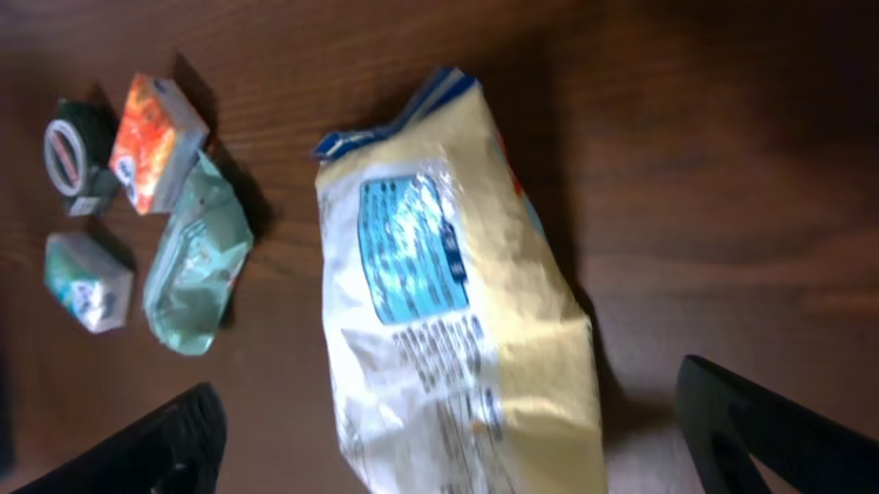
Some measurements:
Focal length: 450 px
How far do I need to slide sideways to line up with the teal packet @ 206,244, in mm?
128 millimeters to the left to line up with the teal packet @ 206,244.
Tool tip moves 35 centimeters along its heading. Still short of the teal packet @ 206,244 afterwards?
No
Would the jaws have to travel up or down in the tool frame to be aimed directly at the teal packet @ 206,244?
To aim directly at the teal packet @ 206,244, the end effector must shift, in its own frame, down.
